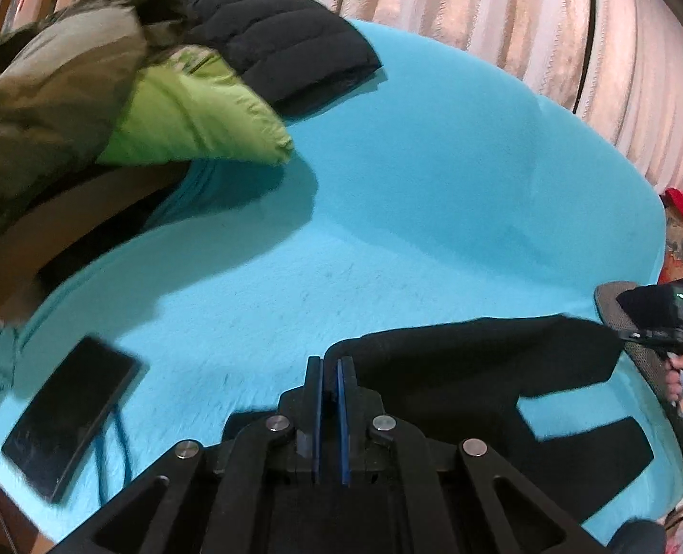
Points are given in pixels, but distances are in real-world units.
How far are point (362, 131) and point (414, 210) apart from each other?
0.603 ft

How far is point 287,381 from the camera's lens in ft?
0.80

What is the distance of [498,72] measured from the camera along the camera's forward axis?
468 mm

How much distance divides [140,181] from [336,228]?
14.34 inches

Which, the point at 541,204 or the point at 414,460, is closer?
the point at 414,460

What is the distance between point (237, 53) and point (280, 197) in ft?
1.01

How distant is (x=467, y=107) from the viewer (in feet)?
1.61

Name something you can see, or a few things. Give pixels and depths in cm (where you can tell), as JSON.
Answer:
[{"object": "turquoise blanket", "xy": [416, 191], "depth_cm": 54.8}, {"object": "black pants", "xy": [478, 377]}, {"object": "black phone", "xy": [69, 415]}]

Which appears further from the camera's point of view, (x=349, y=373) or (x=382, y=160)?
(x=382, y=160)

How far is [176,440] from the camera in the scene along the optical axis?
16.4 centimetres

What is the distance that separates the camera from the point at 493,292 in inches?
20.93

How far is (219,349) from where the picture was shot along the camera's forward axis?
0.827ft

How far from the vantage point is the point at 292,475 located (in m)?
0.06

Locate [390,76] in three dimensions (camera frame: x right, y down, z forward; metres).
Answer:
(0.098, -0.393, 0.475)

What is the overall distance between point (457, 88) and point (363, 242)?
0.38m

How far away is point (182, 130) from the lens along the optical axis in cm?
29.3

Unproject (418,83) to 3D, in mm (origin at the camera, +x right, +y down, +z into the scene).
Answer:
(155, -383, 478)

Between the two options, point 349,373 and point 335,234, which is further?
point 335,234
